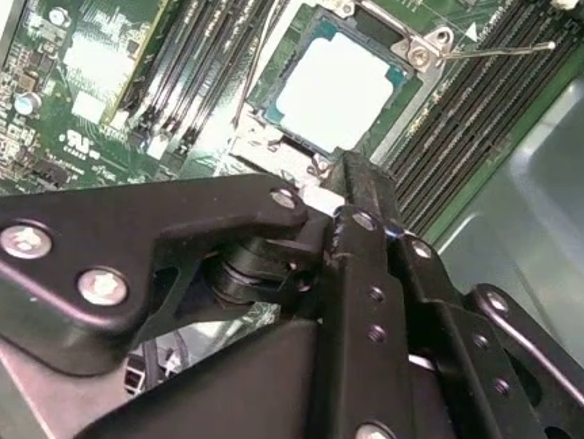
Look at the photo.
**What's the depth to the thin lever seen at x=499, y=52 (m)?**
0.233

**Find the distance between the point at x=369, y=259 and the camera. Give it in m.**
0.108

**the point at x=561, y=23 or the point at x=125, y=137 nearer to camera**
point at x=561, y=23

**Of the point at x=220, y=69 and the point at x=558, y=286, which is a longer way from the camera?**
point at x=220, y=69

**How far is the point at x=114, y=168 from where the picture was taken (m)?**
0.276

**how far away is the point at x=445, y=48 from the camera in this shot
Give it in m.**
0.239

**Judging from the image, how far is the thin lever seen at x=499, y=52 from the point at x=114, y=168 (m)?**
0.193

